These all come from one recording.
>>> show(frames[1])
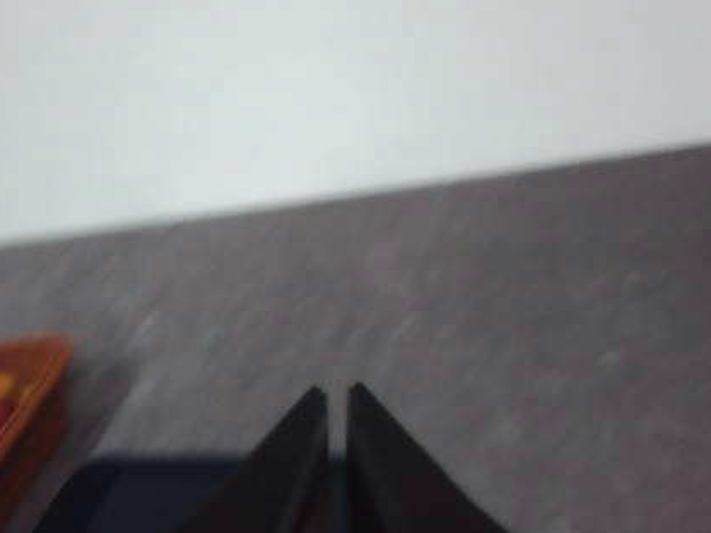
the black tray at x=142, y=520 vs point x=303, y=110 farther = point x=303, y=110
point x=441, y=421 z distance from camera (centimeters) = 51
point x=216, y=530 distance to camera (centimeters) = 8
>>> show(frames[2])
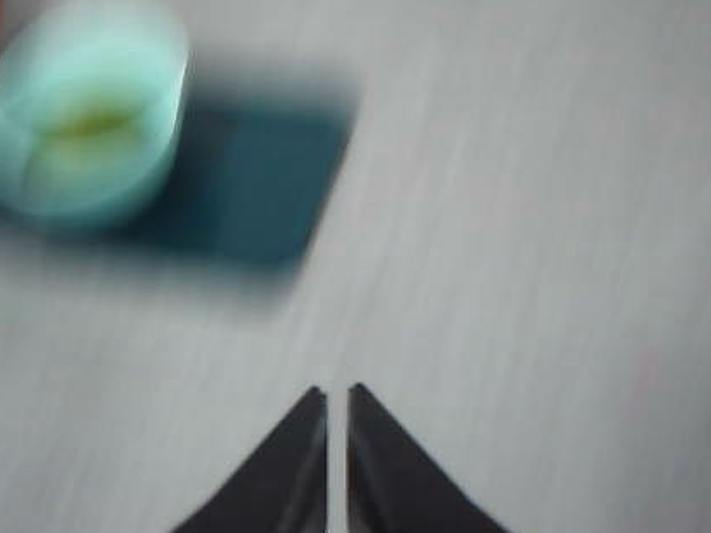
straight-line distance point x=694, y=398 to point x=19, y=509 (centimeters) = 34
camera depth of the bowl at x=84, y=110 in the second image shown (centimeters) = 46
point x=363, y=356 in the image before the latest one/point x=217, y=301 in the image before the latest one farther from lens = point x=217, y=301 in the image before the latest one
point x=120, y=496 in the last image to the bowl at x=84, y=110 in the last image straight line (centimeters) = 23
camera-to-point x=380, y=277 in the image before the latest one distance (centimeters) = 68
